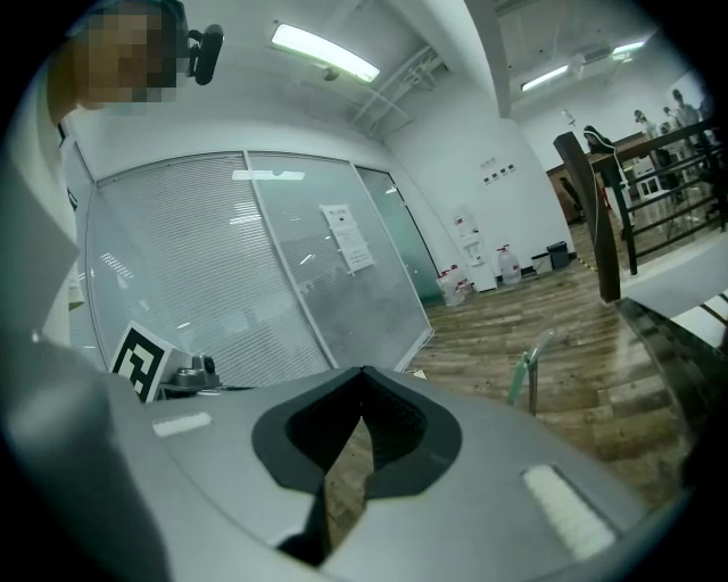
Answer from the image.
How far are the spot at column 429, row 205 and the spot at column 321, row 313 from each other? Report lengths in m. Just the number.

2.467

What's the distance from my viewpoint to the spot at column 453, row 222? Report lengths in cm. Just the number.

242.9

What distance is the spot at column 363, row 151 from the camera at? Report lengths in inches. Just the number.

85.3

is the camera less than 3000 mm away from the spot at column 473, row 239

Yes

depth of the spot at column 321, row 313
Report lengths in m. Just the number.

1.232

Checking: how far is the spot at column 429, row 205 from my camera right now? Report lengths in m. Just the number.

2.580

